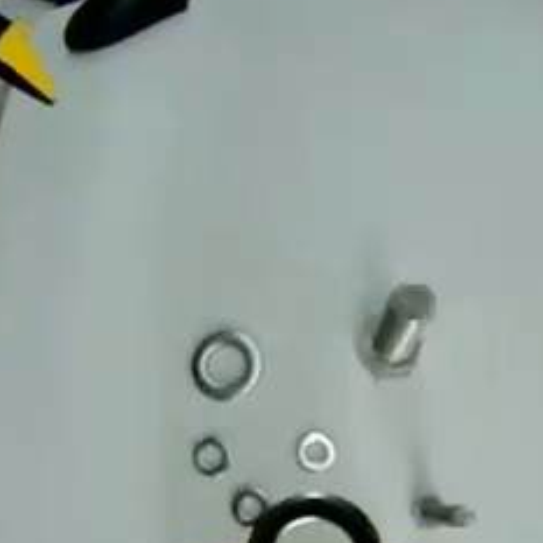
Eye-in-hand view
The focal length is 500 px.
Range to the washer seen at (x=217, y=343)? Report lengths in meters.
0.253 m.

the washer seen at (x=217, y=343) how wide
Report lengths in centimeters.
3.6 cm.

